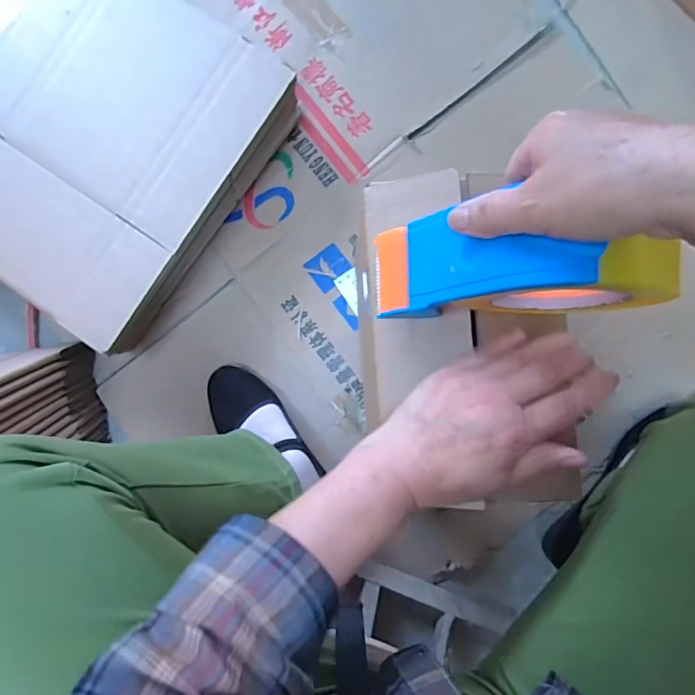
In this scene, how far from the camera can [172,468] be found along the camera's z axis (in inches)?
16.16

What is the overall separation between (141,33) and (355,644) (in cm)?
67.4

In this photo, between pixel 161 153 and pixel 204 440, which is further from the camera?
pixel 161 153

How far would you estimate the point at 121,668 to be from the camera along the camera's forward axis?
23.6 centimetres

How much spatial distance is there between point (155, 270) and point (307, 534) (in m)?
0.400

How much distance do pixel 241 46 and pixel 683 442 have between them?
587 mm

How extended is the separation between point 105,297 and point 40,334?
0.181m

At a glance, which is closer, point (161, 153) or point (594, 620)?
point (594, 620)

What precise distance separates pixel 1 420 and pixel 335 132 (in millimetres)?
523

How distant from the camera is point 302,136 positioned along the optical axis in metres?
0.689

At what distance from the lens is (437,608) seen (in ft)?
2.070

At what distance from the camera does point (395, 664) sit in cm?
35.6

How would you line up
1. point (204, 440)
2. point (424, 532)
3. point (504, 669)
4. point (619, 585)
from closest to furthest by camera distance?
point (619, 585) < point (504, 669) < point (204, 440) < point (424, 532)

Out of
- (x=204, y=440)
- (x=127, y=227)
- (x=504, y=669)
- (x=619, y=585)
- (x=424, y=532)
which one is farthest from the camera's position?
(x=424, y=532)

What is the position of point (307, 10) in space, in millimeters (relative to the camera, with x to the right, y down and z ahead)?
(-54, -446, 685)

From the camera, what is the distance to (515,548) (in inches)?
25.66

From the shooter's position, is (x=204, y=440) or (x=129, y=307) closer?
(x=204, y=440)

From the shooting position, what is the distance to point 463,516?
67.8 centimetres

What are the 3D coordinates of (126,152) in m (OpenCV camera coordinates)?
(-0.260, -0.228, 0.588)

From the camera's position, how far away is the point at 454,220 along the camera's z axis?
11.76 inches

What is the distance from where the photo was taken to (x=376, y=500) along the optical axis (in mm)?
311

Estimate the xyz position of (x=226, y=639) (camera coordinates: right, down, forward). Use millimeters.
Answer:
(-61, 146, 252)

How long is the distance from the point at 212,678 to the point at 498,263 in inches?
10.27
